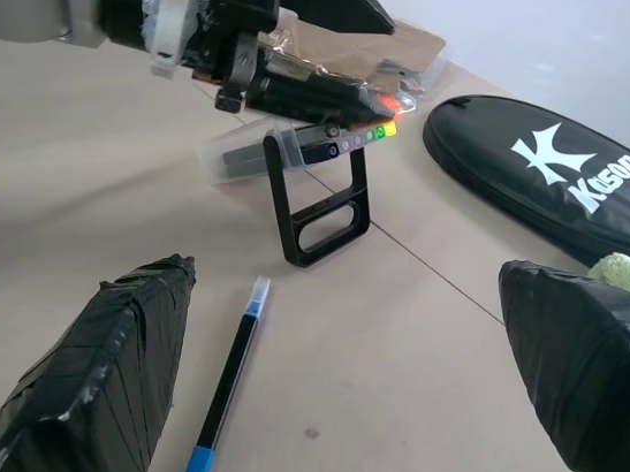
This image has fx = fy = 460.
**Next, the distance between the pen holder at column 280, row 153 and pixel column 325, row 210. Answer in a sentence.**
Going straight from the pen holder at column 280, row 153 to pixel column 325, row 210 covers 5.3 cm.

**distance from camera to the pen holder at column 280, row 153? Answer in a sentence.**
From the lens, the pen holder at column 280, row 153 is about 23.7 cm away.

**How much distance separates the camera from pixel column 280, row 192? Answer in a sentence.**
The distance between the lens and pixel column 280, row 192 is 24.9 cm.

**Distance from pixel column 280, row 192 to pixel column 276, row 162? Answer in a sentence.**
distance from pixel column 276, row 162 to pixel column 280, row 192 is roughly 1.8 cm

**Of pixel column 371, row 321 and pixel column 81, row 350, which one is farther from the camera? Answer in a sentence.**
When pixel column 81, row 350 and pixel column 371, row 321 are compared by camera distance, the farther is pixel column 371, row 321.

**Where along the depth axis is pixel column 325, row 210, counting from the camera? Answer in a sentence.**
Along the camera's viewing axis, pixel column 325, row 210 is 27.6 cm out.

